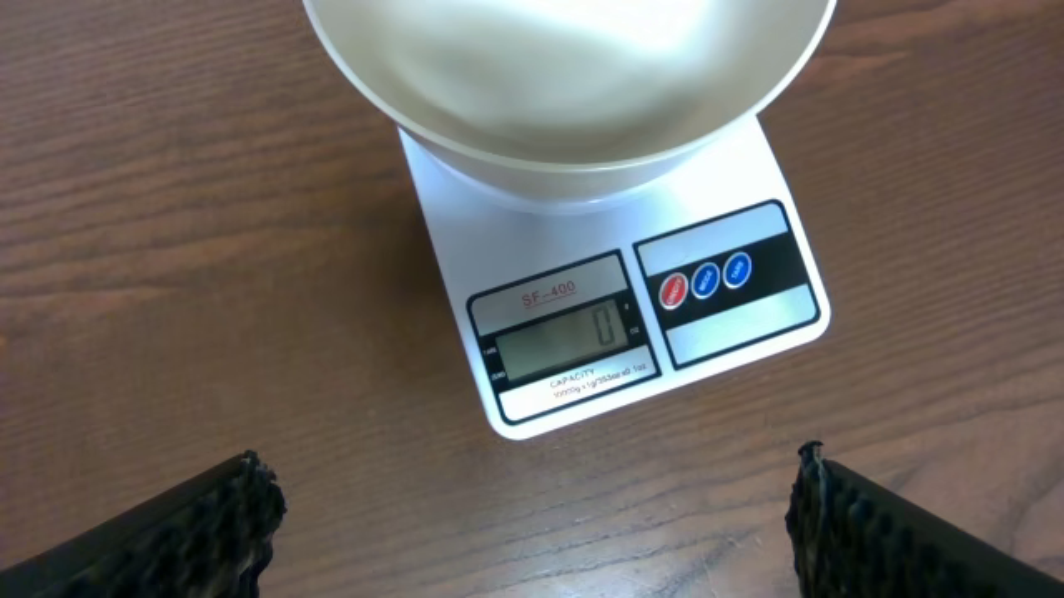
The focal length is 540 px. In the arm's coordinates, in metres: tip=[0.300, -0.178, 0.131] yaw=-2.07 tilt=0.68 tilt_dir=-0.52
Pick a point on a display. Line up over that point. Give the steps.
Display: pixel (577, 334)
Spot straight below the gripper: (526, 451)
Offset right in the image ≈ 0.020 m
Offset up in the image ≈ 0.046 m
Image right, in the arm's axes = (cos(yaw), sin(yaw)) = (cos(-2.07), sin(-2.07)) = (-0.479, -0.878)
Image up, in the arm's axes = (-sin(yaw), cos(yaw)) = (0.878, -0.479)
Move = offset right × image right + offset up × image up = 0.020 × (-0.479, -0.878) + 0.046 × (0.878, -0.479) = (0.031, -0.040) m
Goal = tip + move = (0.300, -0.178) + (0.031, -0.040) = (0.331, -0.218) m
Distance to move = √(0.031² + (-0.040)²) = 0.051 m
Lined up already (within 0.02 m)? 0.051 ≥ 0.02, so no
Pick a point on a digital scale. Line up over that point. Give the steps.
Digital scale: pixel (619, 299)
Spot straight below the gripper: (526, 451)
Offset right in the image ≈ 0.037 m
Offset up in the image ≈ 0.061 m
Image right, in the arm's axes = (cos(yaw), sin(yaw)) = (cos(-2.07), sin(-2.07)) = (-0.479, -0.878)
Image up, in the arm's axes = (-sin(yaw), cos(yaw)) = (0.878, -0.479)
Move = offset right × image right + offset up × image up = 0.037 × (-0.479, -0.878) + 0.061 × (0.878, -0.479) = (0.036, -0.062) m
Goal = tip + move = (0.300, -0.178) + (0.036, -0.062) = (0.336, -0.240) m
Distance to move = √(0.036² + (-0.062)²) = 0.072 m
Lined up already (within 0.02 m)? 0.072 ≥ 0.02, so no
